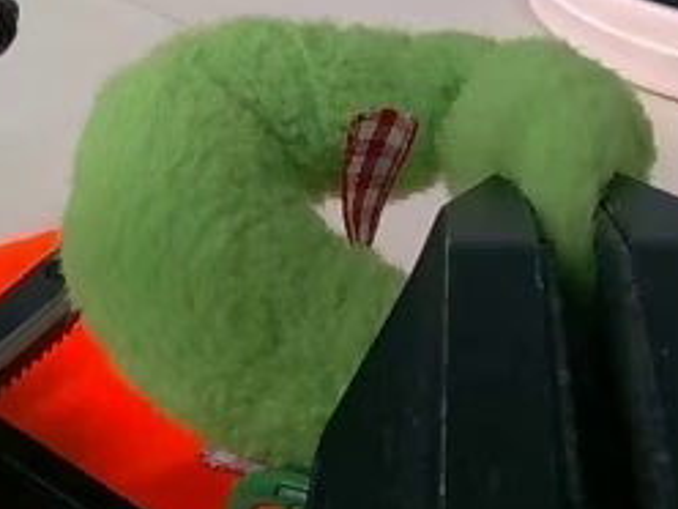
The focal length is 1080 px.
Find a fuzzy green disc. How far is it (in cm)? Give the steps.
Location: (269, 206)
Endpoints: (104, 344), (548, 39)
Size in pixels = sqrt((548 - 104)^2 + (344 - 39)^2) = 539 px
Real size: about 5.3 cm
Depth = focal length * real size / size in pixels = 1080 * 5.3 / 539 = 10.6 cm
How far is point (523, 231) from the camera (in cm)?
8.6
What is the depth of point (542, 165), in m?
0.098
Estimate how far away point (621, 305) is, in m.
0.076
